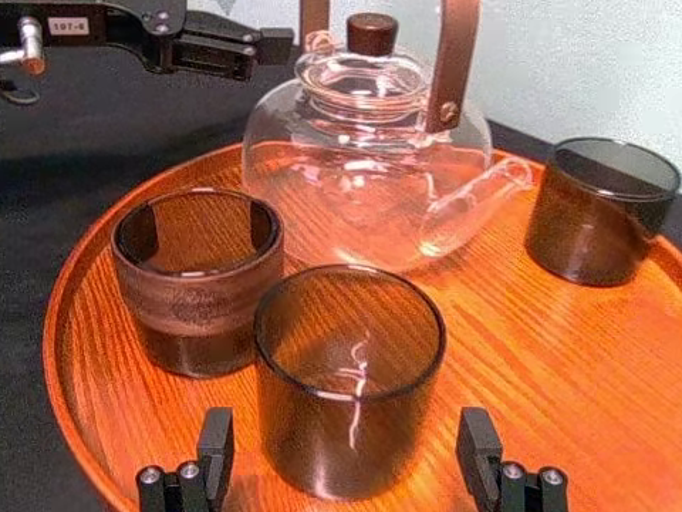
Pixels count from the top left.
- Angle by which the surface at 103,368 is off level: 1 degree
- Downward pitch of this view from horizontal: 36 degrees
